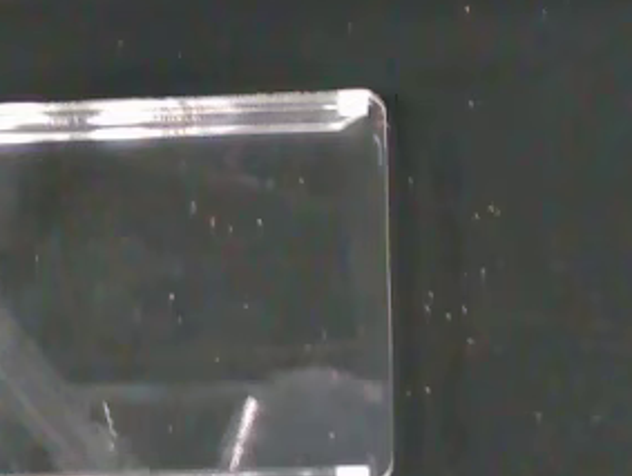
Along the viewing direction, how far away is the point at (x=525, y=168)? [mm] 317 mm
How far do you reckon the point at (x=525, y=168) is from the point at (x=628, y=115)? [mm] 28 mm
Is the distance from the camera to the point at (x=255, y=7) smaller than the distance from the camera to the point at (x=16, y=474)? nope
